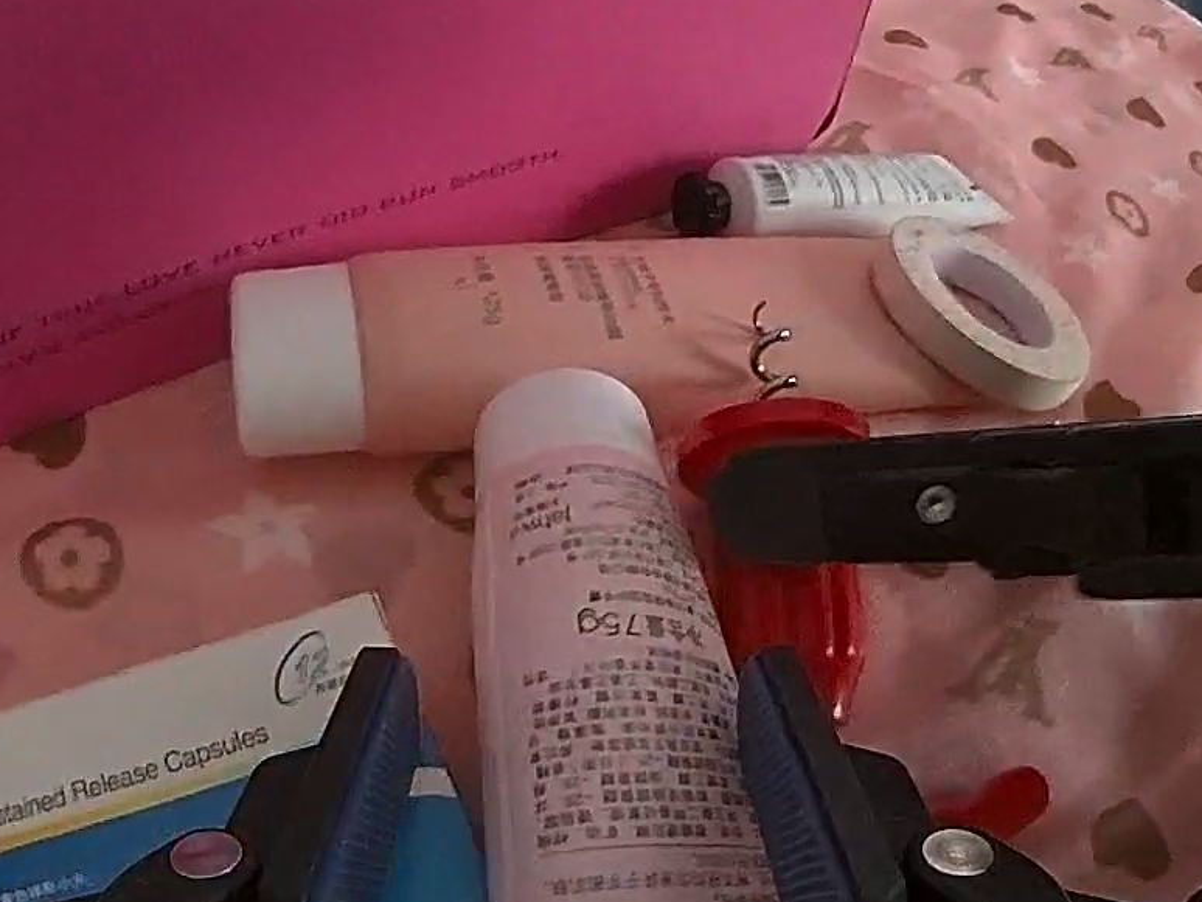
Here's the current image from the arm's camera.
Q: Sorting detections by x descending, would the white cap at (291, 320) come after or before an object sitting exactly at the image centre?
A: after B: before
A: A
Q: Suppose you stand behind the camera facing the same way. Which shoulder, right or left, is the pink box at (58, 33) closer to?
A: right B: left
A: B
